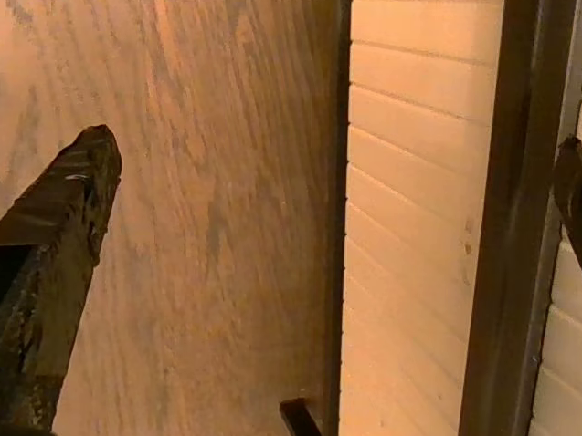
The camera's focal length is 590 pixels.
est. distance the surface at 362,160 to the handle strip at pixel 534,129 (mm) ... 140
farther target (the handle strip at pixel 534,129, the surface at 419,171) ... surface at 419,171
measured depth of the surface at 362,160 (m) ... 0.297
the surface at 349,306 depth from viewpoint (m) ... 0.339
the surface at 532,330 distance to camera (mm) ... 179
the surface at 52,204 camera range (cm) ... 9.5
